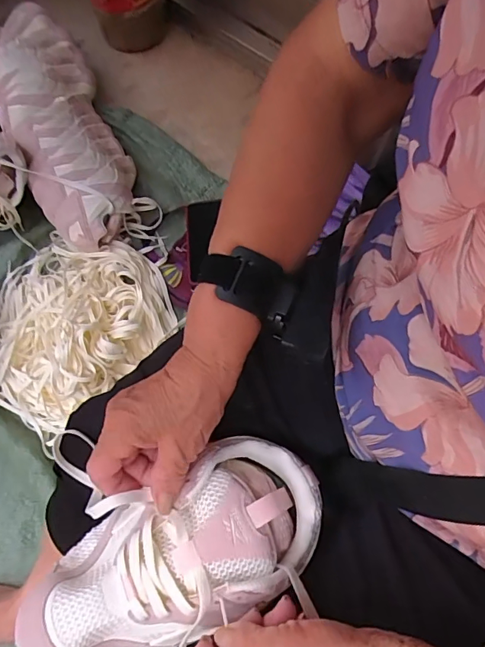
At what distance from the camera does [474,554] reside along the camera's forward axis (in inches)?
11.40

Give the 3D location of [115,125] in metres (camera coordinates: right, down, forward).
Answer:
(-0.263, -0.408, 0.942)

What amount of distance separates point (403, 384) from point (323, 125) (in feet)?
0.541

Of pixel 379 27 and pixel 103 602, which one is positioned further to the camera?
pixel 103 602

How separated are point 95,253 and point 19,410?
0.940 ft

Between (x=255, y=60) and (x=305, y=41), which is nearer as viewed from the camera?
(x=305, y=41)

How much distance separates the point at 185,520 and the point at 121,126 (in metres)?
0.872

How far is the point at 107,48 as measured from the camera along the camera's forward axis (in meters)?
1.080

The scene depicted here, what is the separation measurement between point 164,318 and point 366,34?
0.574 meters

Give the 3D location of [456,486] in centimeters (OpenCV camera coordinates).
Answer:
(12.6, 9.7, 26.6)

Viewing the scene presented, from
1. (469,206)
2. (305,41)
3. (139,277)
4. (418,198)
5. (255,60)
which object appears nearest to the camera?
(469,206)

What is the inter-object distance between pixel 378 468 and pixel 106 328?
53.4cm

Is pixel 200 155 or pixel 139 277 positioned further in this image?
pixel 200 155

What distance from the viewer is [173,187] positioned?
899mm

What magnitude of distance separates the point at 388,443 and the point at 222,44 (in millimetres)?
1074

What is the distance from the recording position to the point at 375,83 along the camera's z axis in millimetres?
272

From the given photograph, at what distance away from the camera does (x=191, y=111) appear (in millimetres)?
991

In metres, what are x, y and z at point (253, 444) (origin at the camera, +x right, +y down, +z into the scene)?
(0.008, 0.093, 0.344)

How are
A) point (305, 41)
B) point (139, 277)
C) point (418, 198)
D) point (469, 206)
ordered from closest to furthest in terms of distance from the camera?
point (469, 206) → point (418, 198) → point (305, 41) → point (139, 277)

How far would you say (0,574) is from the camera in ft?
2.116

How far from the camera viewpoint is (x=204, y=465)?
0.313 m

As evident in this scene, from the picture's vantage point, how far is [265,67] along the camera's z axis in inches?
42.65

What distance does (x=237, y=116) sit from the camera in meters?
1.017
